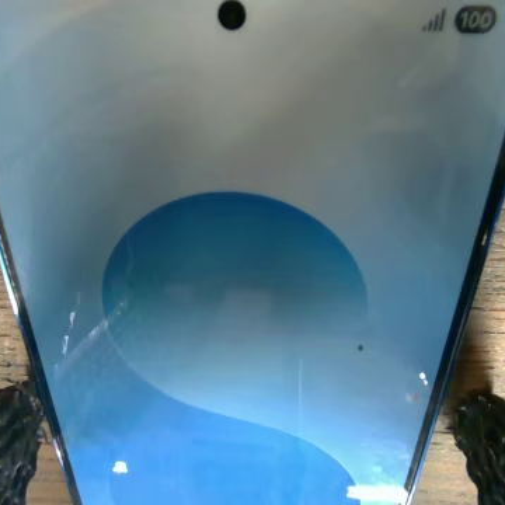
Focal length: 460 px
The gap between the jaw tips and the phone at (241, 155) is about 2 inches.
